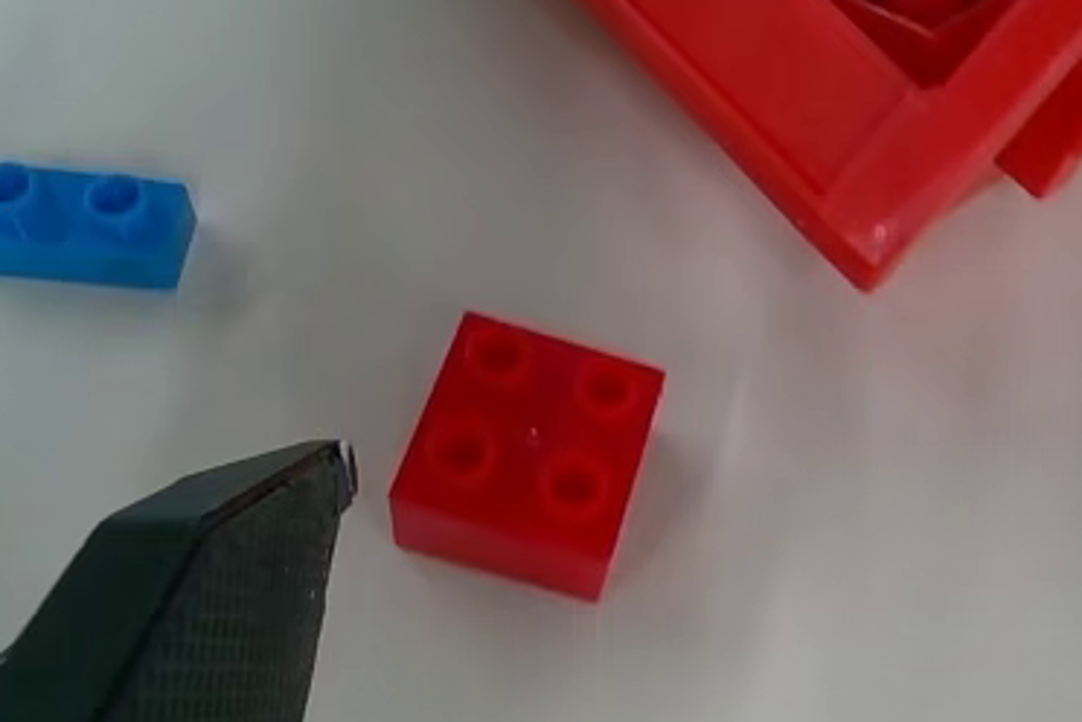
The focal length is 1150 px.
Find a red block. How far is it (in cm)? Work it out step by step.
Pixel: (527, 455)
Opposite edges: (487, 570), (558, 339)
Apparent span = √((558 - 487)² + (570 - 339)²) = 242 px
Physical span ≈ 3.7 cm
Distance from the camera = focal length × physical span / apparent span = 1150 × 3.7 / 242 = 17.6 cm
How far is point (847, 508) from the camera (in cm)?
19.3
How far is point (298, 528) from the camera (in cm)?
9.0
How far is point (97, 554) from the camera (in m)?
0.071
